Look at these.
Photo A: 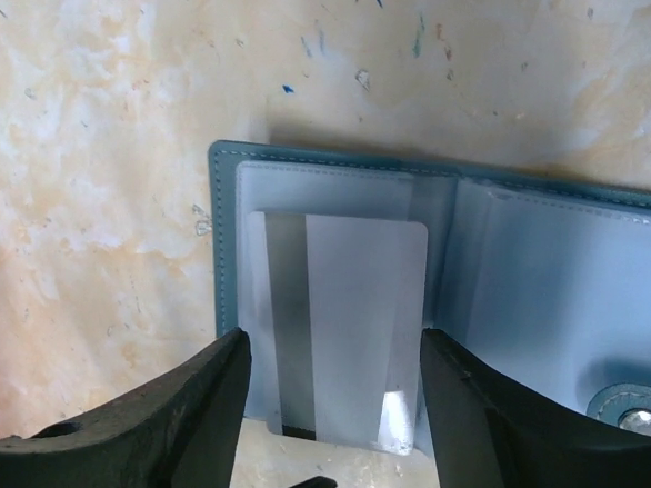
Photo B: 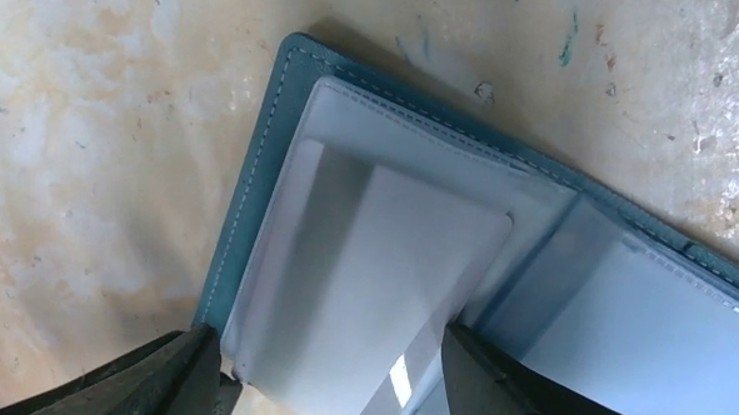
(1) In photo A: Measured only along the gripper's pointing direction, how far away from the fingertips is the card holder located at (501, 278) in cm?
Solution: Roughly 0.6 cm.
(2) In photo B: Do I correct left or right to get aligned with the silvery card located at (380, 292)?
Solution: Right.
